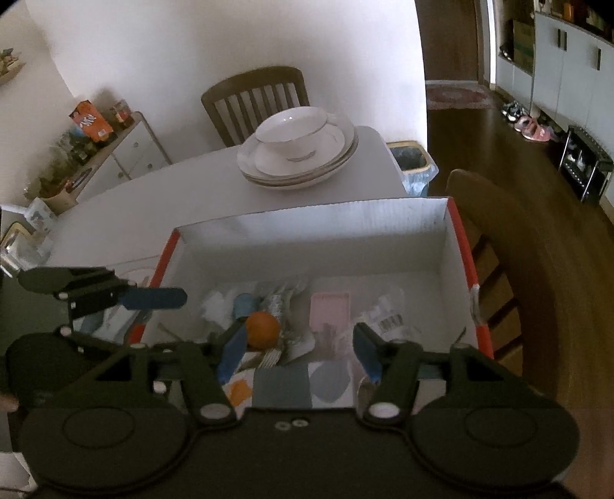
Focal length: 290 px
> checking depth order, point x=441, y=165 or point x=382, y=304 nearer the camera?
point x=382, y=304
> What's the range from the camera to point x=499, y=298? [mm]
333 millimetres
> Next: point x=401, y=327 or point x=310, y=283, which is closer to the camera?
point x=401, y=327
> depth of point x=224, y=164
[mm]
558 millimetres
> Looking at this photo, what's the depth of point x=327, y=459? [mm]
43 millimetres
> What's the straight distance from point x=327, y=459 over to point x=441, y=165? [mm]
1806 millimetres
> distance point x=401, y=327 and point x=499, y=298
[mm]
219 millimetres
